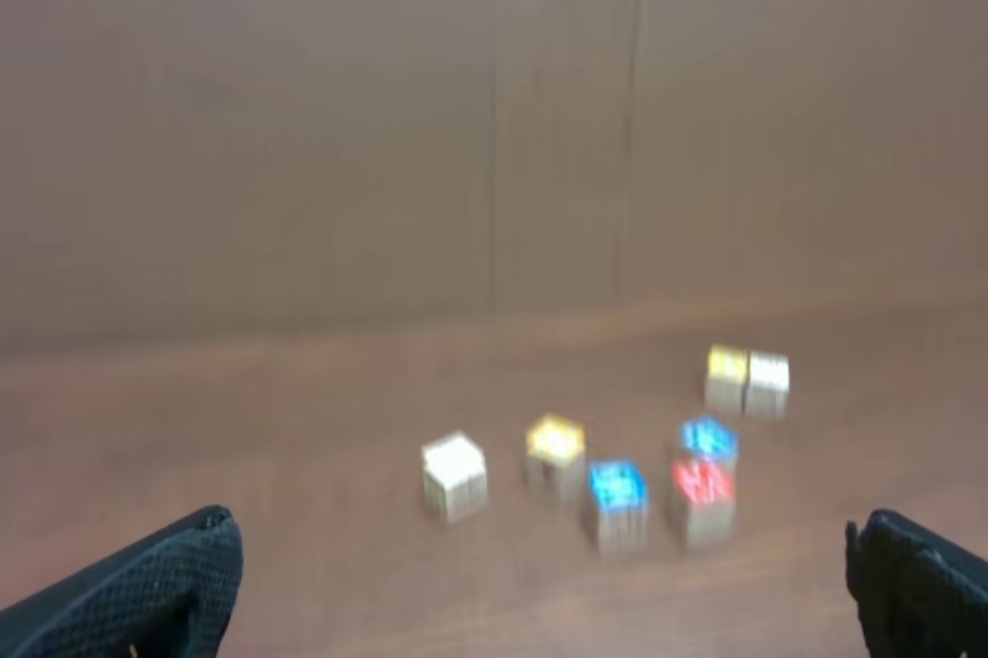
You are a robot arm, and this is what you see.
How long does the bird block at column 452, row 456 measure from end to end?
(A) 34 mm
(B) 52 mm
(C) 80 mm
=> (B) 52 mm
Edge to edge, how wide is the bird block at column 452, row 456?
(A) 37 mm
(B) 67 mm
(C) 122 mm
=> (A) 37 mm
